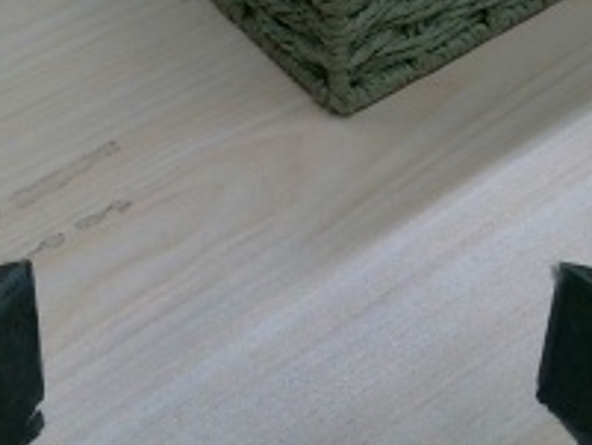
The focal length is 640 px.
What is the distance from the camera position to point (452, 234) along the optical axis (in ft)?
0.591

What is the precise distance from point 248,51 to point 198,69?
0.019 m

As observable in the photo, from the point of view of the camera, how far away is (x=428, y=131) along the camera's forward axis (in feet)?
0.669

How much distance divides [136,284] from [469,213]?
0.096 metres

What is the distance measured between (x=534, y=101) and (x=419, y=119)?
0.035 meters

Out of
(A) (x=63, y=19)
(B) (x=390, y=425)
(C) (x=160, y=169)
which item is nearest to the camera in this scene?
(B) (x=390, y=425)

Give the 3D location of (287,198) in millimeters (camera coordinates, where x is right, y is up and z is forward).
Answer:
(-3, 7, 193)

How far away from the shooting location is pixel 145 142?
213mm

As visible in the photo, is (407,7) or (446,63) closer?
(407,7)

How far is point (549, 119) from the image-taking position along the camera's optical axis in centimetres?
20.2

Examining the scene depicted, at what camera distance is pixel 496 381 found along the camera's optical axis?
0.154 meters

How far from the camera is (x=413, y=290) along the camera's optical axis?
0.171 metres

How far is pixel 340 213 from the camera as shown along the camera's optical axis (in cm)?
18.8

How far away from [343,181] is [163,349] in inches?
2.88

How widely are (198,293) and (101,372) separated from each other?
0.112 ft

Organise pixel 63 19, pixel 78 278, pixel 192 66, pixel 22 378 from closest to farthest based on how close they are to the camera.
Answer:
pixel 22 378 → pixel 78 278 → pixel 192 66 → pixel 63 19

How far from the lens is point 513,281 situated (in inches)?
6.68

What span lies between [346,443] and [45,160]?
0.455ft

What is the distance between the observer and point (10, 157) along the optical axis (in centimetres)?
21.6

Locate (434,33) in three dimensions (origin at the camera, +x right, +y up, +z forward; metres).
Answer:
(0.042, 0.058, 0.205)

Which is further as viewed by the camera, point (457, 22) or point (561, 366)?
point (457, 22)

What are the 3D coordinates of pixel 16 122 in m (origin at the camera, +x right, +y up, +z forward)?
(-0.103, 0.037, 0.227)

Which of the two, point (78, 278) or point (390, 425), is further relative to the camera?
point (78, 278)
